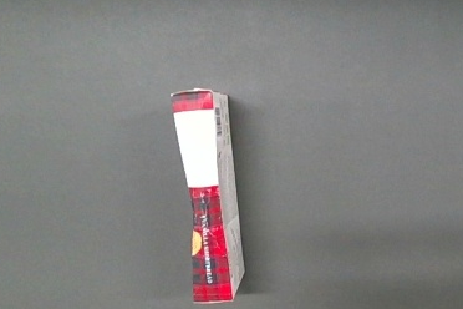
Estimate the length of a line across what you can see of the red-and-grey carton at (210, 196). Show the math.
Physical size ≈ 21.4 cm
Opposite edges: (198, 88), (222, 301)
Size in pixels = √((222 − 198)² + (301 − 88)²) = 214 px
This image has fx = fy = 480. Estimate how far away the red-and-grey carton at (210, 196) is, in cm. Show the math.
Depth = focal length × physical size ÷ size in pixels = 480 × 21.4 ÷ 214 = 48.0 cm
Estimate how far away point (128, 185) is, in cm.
53.6
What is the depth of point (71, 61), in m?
0.51
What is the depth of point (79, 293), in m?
0.56
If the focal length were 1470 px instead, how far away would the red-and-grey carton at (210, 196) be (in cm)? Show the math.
Depth = focal length × physical size ÷ size in pixels = 1470 × 21.4 ÷ 214 = 147.0 cm
